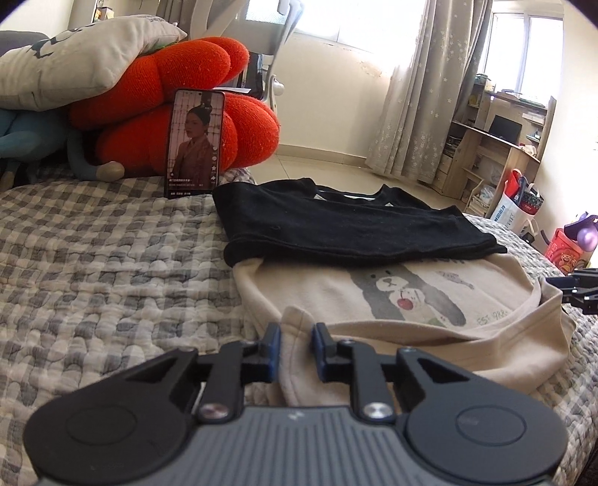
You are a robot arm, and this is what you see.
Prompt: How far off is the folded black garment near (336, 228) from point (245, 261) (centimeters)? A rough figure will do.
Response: Somewhere around 12 cm.

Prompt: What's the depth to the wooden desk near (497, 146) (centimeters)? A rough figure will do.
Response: Around 180 cm.

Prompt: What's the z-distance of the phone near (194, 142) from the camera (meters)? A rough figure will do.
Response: I'd say 0.33 m.

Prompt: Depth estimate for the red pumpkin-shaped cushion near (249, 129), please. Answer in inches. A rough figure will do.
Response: Somewhere near 16 in.

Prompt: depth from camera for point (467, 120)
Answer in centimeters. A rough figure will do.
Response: Around 210 cm.

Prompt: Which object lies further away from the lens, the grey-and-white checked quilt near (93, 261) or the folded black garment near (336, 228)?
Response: The folded black garment lies farther out.

